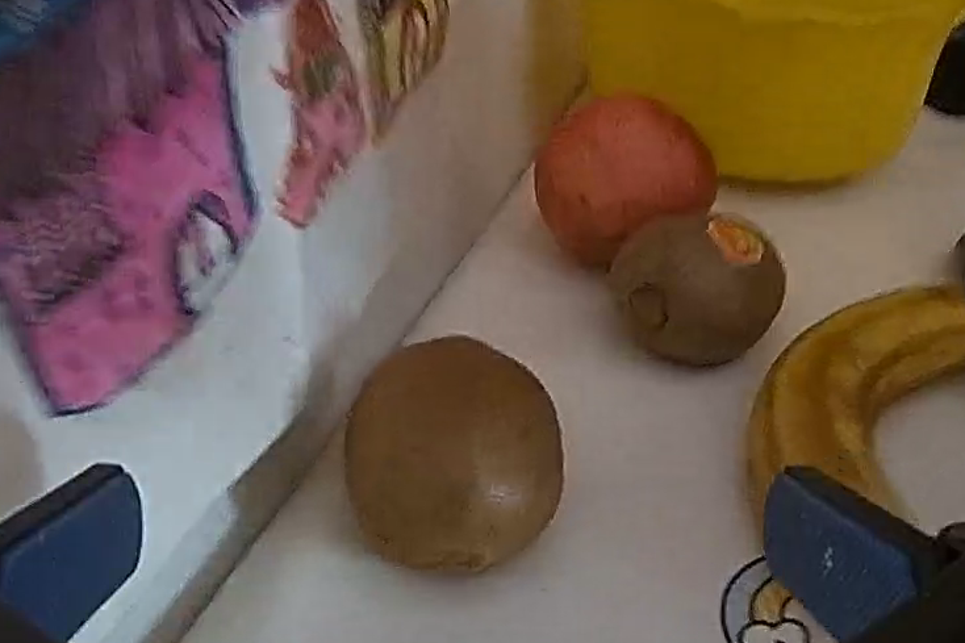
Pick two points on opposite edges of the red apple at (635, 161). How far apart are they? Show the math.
True size ≈ 6.5 cm
Endpoints: (540, 216), (691, 129)
Size in the image = √((691 - 540)² + (216 - 129)²) = 174 px
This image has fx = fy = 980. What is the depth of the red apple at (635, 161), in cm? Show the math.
Depth = focal length × true size / size in the image = 980 × 6.5 / 174 = 36.6 cm
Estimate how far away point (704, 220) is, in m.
0.318
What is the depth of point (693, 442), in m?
0.289
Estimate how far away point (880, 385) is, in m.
0.276
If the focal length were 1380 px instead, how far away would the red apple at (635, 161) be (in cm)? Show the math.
Depth = focal length × true size / size in the image = 1380 × 6.5 / 174 = 51.6 cm
